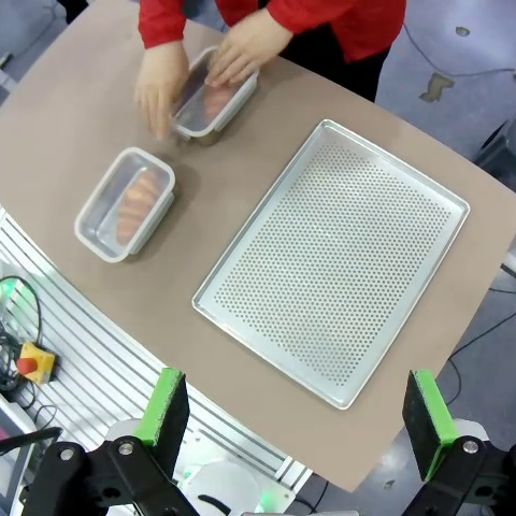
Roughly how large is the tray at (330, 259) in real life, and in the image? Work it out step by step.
Real size ≈ 41.1 cm
Opposite edges: (266, 361), (402, 161)
Size in the image = √((402 - 266)² + (361 - 161)²) = 242 px
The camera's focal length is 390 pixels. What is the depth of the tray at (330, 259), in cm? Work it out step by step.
Distance = focal length · real size / size in the image = 390 · 41.1 / 242 = 66.2 cm
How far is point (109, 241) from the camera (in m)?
0.658
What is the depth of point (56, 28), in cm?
184.9
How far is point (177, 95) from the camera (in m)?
0.618
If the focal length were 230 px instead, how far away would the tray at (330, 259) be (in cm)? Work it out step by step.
Distance = focal length · real size / size in the image = 230 · 41.1 / 242 = 39.1 cm
